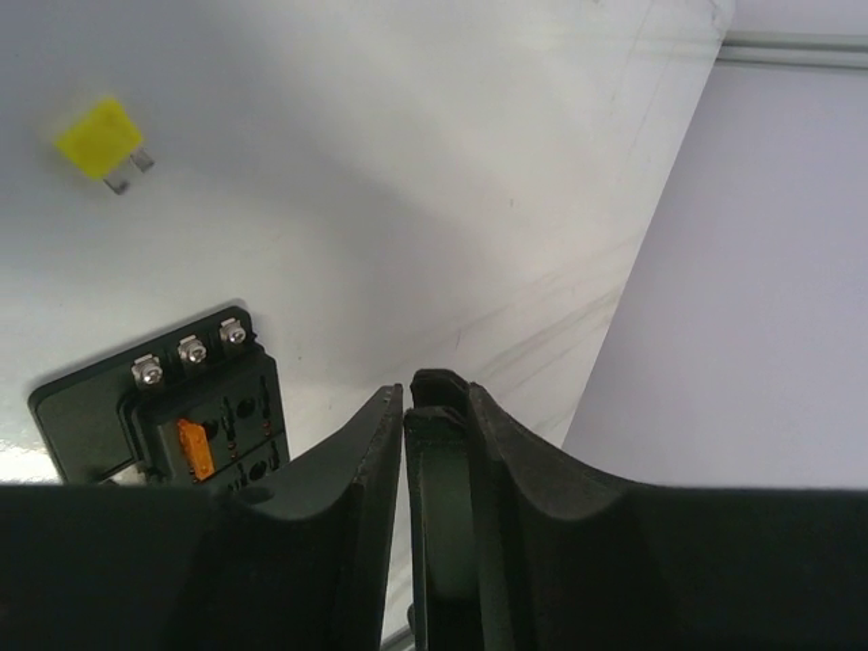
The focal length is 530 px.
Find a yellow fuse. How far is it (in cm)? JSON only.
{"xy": [102, 139], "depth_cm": 13.8}
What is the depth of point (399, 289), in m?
0.267
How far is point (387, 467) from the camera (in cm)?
11.3
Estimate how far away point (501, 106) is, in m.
0.286
